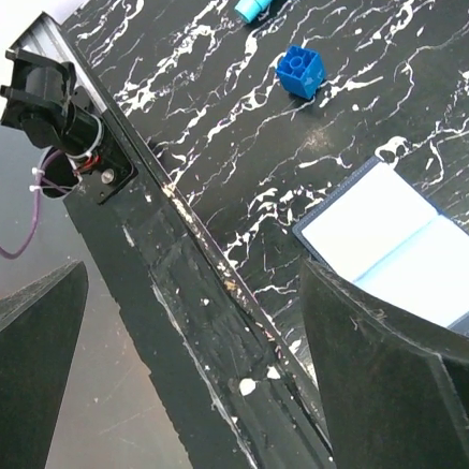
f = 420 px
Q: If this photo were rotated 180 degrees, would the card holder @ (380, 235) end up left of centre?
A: Yes
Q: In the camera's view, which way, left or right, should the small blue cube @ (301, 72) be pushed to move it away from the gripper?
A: Right
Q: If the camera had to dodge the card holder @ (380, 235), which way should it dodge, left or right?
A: Left
